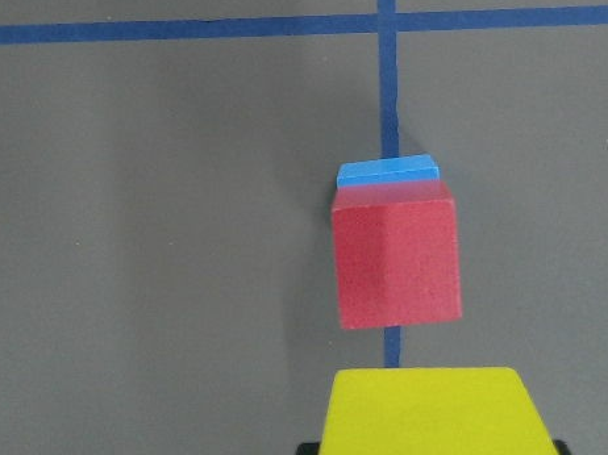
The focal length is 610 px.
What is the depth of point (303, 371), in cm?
34.8
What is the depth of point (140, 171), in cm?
33.3
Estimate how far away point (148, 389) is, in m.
0.348
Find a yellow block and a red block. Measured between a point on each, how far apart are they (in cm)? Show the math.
Yellow block: pixel (428, 410), depth ≈ 14.3 cm
Red block: pixel (395, 259), depth ≈ 24.9 cm
Gap in the image plane ≈ 1.6 cm
Depth gap = 24.9 - 14.3 = 10.6 cm
Total distance = √(gap in the image plane² + depth gap²) = √(1.6² + 10.6²) = 10.7 cm
